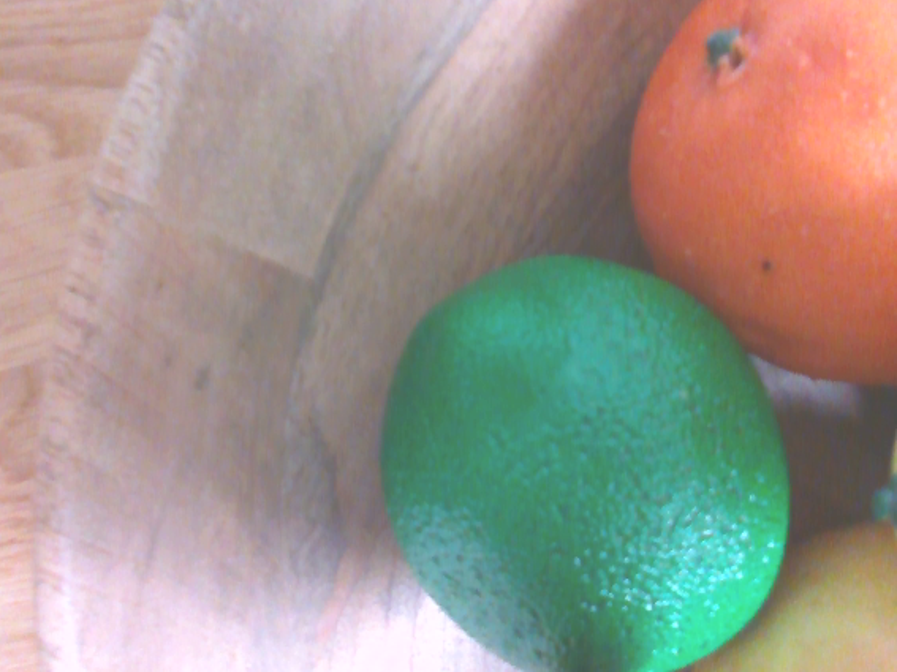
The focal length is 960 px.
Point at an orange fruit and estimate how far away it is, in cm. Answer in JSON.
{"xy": [764, 143], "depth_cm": 14.0}
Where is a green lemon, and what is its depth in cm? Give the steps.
Pixel: (586, 470)
Edges: (382, 464), (785, 464)
Span in the image = 785 - 382 = 403 px
Real span ~ 6.0 cm
Distance = focal length * real span / span in the image = 960 * 6.0 / 403 = 14.3 cm
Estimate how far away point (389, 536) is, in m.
0.176
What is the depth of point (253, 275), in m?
0.149
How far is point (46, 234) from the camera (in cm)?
24.8
